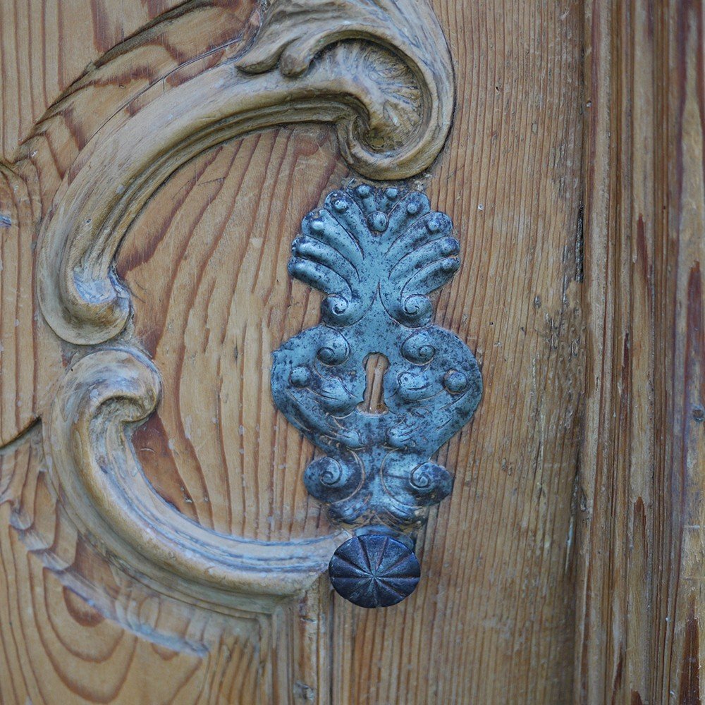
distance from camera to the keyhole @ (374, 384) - 335 mm
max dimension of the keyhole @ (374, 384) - 20 mm
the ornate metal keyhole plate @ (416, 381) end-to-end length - 135 mm
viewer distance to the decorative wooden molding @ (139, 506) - 338 mm
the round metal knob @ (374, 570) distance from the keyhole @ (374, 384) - 59 mm
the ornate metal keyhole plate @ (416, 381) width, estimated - 65 mm
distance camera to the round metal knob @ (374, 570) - 323 mm
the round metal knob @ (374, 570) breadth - 29 mm
